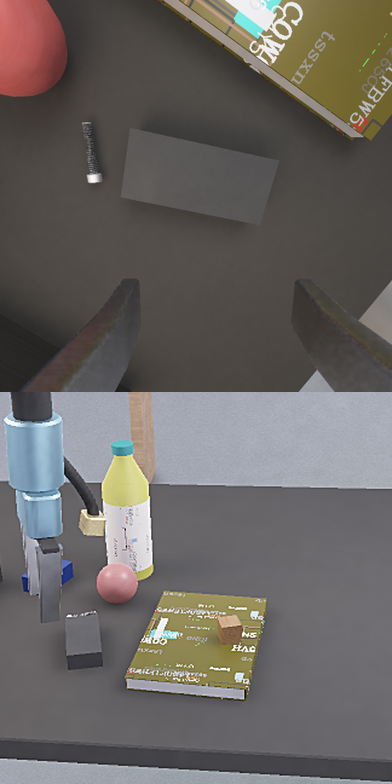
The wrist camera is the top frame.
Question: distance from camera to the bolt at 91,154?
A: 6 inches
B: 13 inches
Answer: A

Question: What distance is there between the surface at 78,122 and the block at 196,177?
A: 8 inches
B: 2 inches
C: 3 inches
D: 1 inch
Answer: C

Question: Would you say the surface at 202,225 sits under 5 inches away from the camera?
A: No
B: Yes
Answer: A

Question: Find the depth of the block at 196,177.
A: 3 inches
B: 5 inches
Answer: B

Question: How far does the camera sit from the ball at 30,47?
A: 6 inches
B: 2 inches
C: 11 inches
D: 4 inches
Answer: D

